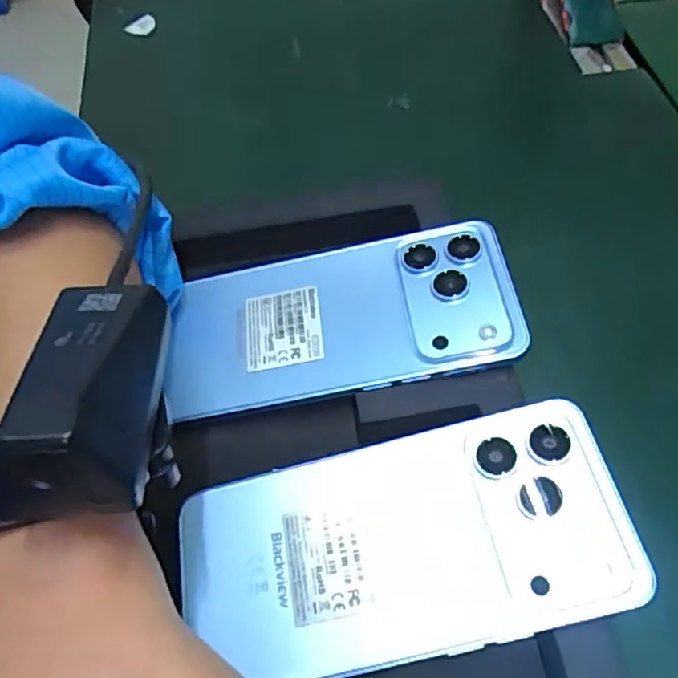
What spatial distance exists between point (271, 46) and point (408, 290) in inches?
10.73

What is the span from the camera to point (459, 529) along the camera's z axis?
0.221m

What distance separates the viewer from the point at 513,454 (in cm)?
22.7

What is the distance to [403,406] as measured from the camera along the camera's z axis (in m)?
0.255

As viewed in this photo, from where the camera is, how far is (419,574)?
0.710 ft

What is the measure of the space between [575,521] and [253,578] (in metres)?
0.118

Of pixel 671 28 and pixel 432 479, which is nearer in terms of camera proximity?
pixel 432 479

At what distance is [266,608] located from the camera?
219mm

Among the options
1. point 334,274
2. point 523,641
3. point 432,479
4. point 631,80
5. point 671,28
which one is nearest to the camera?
point 523,641

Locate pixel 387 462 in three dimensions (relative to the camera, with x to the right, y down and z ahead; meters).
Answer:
(0.019, 0.049, 0.240)

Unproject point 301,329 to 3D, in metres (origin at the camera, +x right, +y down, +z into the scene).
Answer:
(-0.017, -0.004, 0.276)

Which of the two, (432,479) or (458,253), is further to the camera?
(458,253)

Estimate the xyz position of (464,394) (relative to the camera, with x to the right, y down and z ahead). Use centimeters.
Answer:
(5.3, 2.4, 25.7)

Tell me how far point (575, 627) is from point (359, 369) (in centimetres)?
12.3

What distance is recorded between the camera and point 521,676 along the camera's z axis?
0.200 meters

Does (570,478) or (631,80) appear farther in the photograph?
(631,80)

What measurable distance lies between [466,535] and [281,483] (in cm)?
7.4

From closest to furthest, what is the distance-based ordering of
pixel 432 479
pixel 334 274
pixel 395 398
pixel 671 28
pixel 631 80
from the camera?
pixel 432 479, pixel 395 398, pixel 334 274, pixel 631 80, pixel 671 28

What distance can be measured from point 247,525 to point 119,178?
0.149 meters

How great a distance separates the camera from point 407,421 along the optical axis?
0.251 meters

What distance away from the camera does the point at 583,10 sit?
1.429 feet

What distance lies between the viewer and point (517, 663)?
0.201 meters

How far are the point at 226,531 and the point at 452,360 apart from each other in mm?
114
